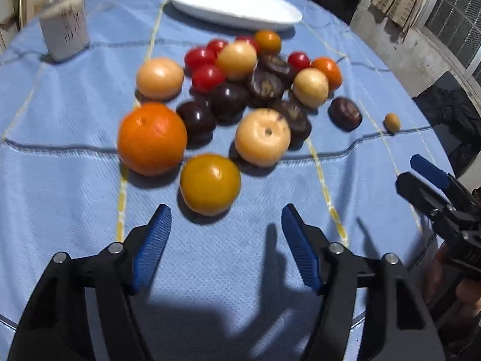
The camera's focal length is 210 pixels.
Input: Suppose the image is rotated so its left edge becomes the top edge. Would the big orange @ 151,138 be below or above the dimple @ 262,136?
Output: Above.
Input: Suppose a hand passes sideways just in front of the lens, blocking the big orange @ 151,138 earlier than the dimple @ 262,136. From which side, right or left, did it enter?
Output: Left.
